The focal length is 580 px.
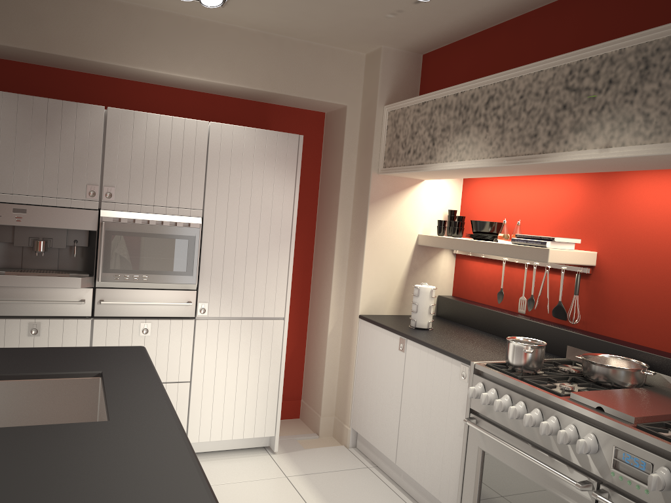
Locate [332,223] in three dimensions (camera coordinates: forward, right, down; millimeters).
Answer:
(4605, -23, -194)

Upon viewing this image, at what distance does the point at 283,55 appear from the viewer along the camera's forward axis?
4.23 metres

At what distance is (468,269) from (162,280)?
7.51ft

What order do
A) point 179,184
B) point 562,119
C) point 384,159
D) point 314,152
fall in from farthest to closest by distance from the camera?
point 314,152
point 384,159
point 179,184
point 562,119

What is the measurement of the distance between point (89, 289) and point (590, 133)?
9.54 feet

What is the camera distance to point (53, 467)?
1464mm

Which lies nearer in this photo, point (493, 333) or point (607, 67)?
point (607, 67)

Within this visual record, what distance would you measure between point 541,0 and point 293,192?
1.92 metres

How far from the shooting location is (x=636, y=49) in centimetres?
238

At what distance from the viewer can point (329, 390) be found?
4613mm

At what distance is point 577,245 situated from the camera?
11.7 feet

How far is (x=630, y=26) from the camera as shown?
274 centimetres

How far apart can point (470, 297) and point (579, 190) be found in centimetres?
126

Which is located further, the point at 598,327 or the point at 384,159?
the point at 384,159

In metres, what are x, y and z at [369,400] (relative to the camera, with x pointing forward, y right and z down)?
(4.15, 0.24, 1.09)

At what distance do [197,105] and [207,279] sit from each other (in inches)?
57.0

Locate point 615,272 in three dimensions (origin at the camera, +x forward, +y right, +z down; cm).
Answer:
(330, 159, 14)

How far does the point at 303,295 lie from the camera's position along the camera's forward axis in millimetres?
4917

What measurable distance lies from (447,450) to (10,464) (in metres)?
2.40

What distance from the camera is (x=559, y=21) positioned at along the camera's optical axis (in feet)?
10.3

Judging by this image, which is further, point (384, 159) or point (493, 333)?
point (384, 159)

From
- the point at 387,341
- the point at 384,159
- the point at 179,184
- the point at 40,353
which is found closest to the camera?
the point at 40,353

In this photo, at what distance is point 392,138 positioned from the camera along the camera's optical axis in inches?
165
